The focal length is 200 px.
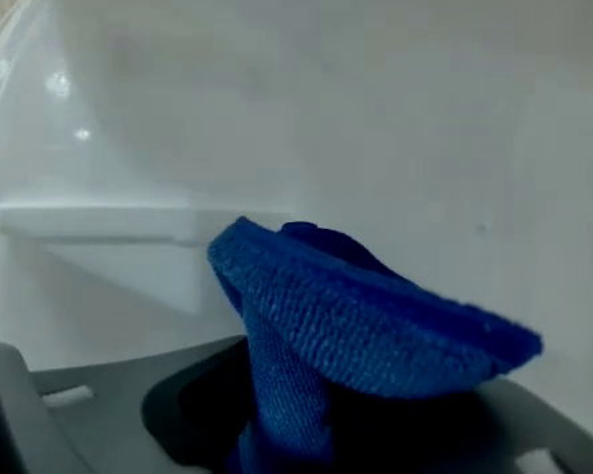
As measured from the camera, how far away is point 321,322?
0.065 meters

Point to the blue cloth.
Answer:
[370, 327]

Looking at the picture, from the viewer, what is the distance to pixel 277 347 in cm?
7.2

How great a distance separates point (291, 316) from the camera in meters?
0.069

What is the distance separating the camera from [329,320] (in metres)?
0.064

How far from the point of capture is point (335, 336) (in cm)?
6.3

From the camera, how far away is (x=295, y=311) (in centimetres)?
6.8

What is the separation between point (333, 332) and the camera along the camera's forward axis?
6.3 cm
